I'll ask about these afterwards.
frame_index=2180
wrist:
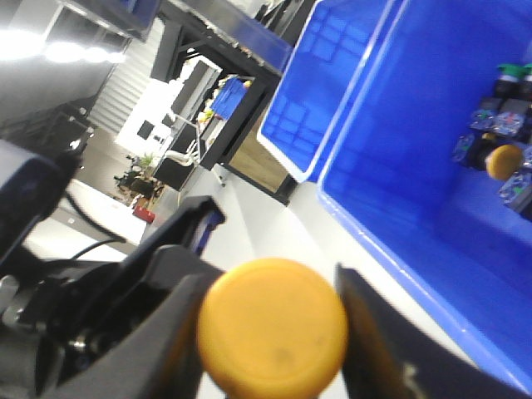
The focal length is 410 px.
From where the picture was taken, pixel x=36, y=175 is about 0.17 metres away.
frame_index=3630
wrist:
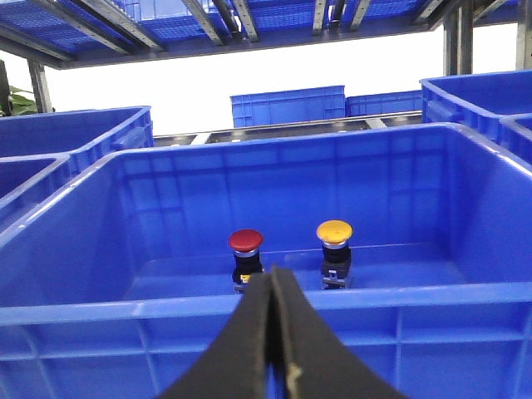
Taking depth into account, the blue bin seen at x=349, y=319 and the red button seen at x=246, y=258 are 0.25 metres apart.
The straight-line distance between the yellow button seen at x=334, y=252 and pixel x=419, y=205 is 0.15 metres.
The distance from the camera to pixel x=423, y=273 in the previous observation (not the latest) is 0.29 metres.
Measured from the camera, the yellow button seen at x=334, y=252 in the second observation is 0.45 metres away.
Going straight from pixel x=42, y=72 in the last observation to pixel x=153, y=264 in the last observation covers 1.91 metres.
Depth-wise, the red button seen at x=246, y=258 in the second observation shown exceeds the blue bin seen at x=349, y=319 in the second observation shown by 0.24 metres.
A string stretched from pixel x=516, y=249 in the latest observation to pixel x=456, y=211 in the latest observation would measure 0.12 metres.
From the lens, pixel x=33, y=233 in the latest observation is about 0.35 metres away.
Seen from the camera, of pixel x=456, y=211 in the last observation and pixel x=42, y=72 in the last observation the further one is pixel x=42, y=72 in the last observation.
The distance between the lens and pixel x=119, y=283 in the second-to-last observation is 0.18 metres.
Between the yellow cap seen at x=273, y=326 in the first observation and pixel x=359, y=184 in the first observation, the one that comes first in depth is the yellow cap seen at x=273, y=326 in the first observation.
